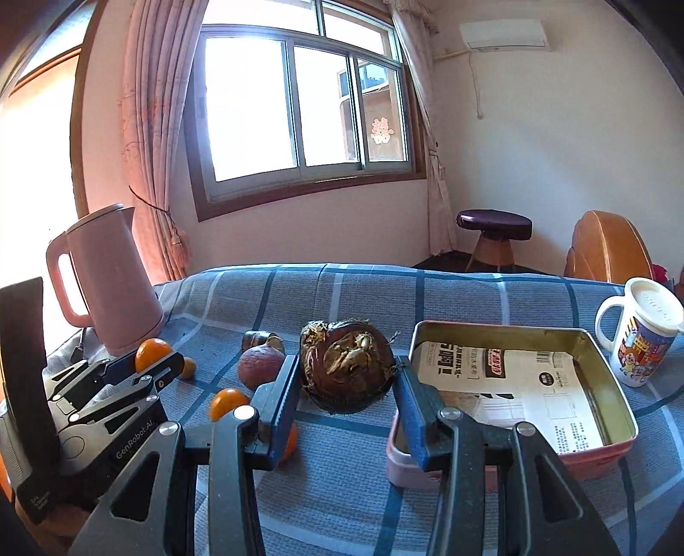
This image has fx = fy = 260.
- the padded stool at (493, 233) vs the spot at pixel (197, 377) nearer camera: The spot at pixel (197, 377)
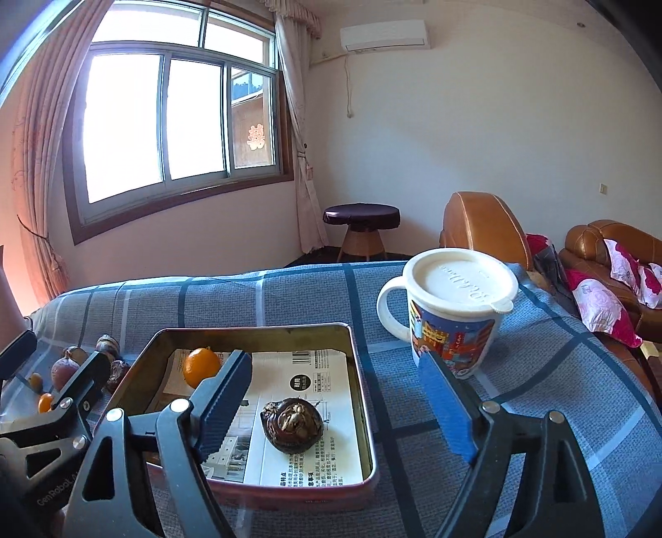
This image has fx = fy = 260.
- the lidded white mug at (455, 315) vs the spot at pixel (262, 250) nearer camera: The lidded white mug at (455, 315)
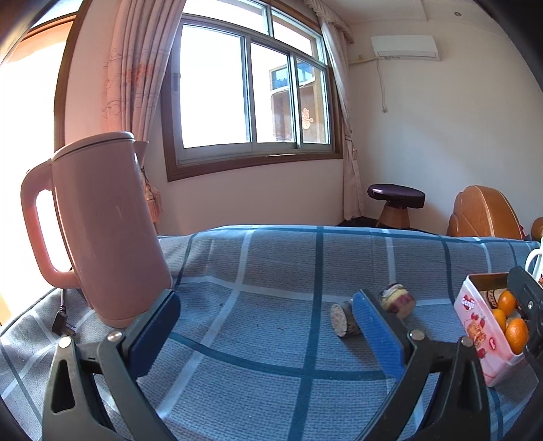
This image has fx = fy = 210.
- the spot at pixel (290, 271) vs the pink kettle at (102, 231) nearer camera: The pink kettle at (102, 231)
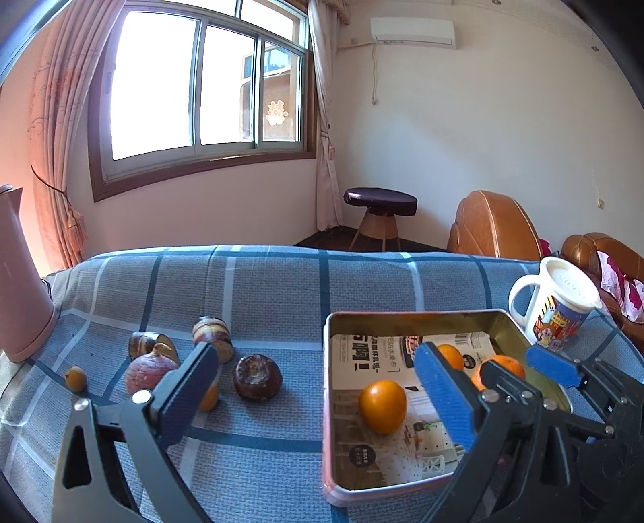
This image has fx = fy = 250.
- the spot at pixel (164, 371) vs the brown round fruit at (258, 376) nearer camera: The spot at pixel (164, 371)
